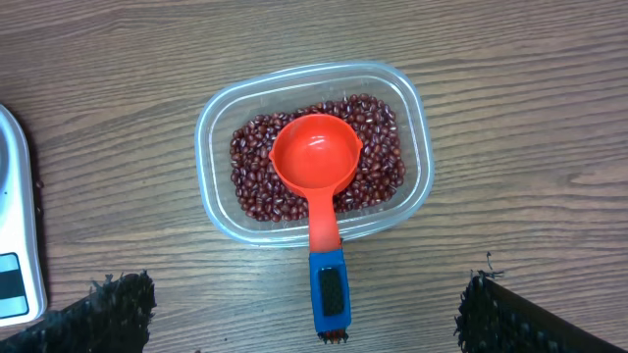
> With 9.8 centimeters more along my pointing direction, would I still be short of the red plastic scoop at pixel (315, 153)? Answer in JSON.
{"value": true}
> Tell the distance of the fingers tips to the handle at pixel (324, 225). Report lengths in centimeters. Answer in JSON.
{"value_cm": 11.1}
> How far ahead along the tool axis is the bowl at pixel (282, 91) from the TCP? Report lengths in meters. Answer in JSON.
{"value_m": 0.161}
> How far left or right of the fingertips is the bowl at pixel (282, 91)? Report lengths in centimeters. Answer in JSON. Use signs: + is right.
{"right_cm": -2.2}
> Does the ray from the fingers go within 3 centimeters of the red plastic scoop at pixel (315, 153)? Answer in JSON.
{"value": true}
